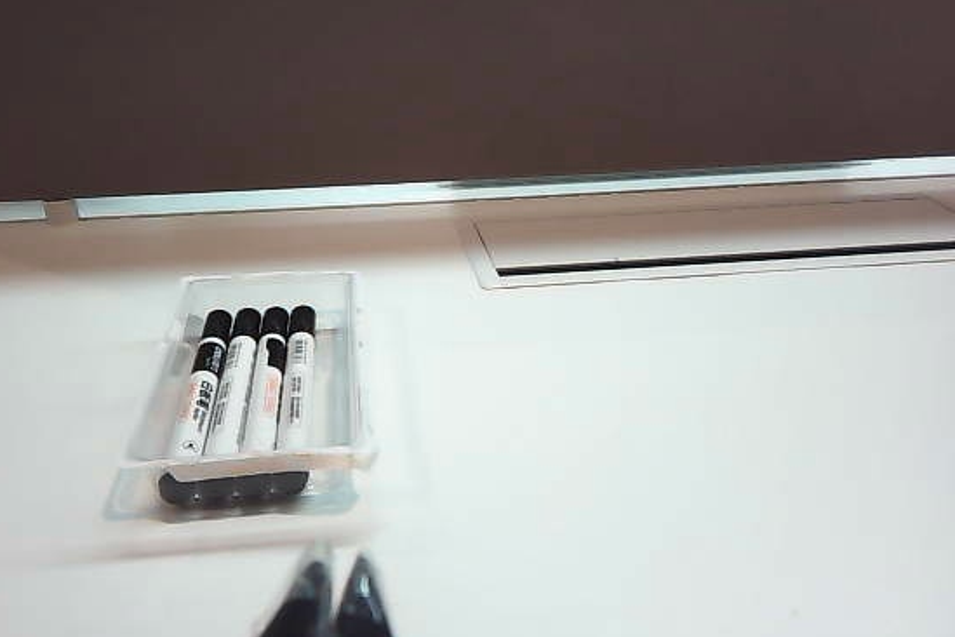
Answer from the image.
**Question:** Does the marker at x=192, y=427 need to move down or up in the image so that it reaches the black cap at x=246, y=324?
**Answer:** Up.

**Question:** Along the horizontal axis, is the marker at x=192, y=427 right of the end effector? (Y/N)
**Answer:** N.

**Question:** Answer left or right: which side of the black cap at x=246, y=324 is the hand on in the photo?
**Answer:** Right.

